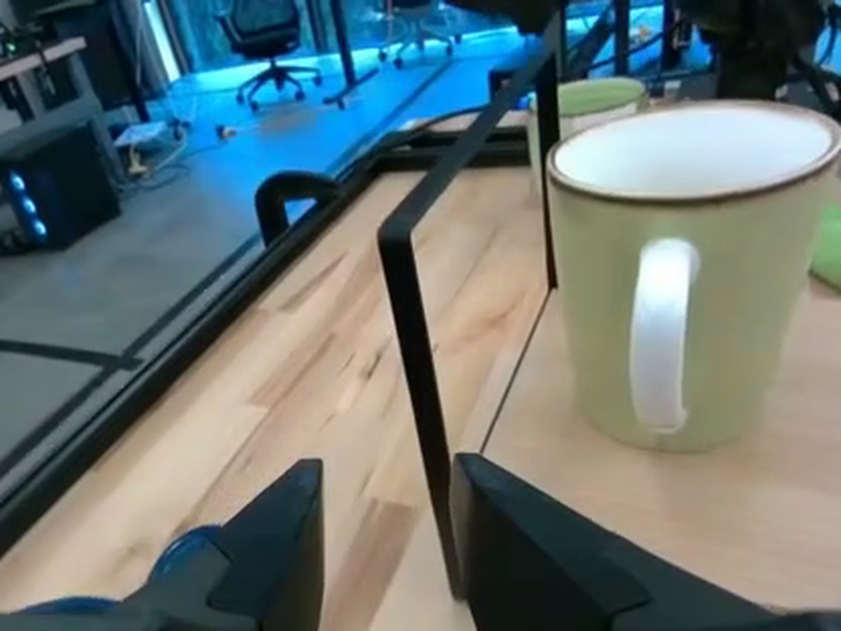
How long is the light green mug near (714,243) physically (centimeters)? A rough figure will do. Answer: 14
